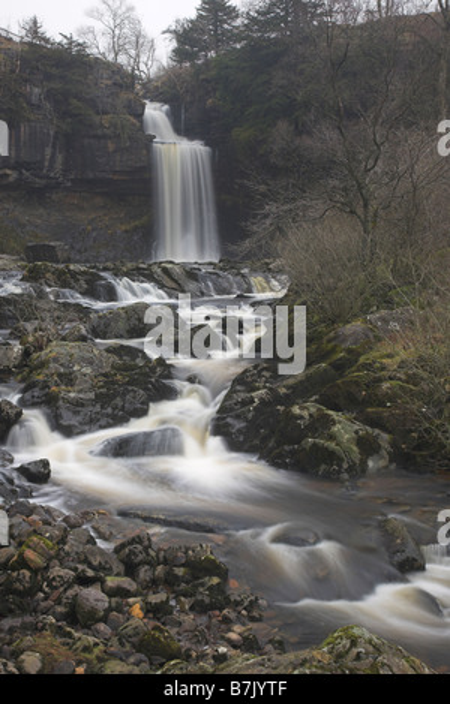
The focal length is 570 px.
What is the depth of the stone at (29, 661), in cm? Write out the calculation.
Edges: (16, 662), (42, 662)
Physical size ≈ 16.0 cm
Size in pixels = 42 - 16 = 26 px
Depth = focal length × physical size / size in pixels = 570 × 16.0 / 26 = 350.8 cm
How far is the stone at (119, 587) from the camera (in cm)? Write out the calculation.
Edges: (102, 586), (137, 588)
Physical size ≈ 28.4 cm
Size in pixels = √((137 - 102)² + (588 - 586)²) = 35 px
Depth = focal length × physical size / size in pixels = 570 × 28.4 / 35 = 462.5 cm
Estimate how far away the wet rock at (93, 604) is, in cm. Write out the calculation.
Edges: (90, 587), (90, 626)
Physical size ≈ 28.7 cm
Size in pixels = 626 - 587 = 39 px
Depth = focal length × physical size / size in pixels = 570 × 28.7 / 39 = 419.5 cm
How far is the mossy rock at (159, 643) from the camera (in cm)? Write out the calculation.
Edges: (136, 647), (181, 647)
Physical size ≈ 29.8 cm
Size in pixels = 181 - 136 = 45 px
Depth = focal length × physical size / size in pixels = 570 × 29.8 / 45 = 377.5 cm
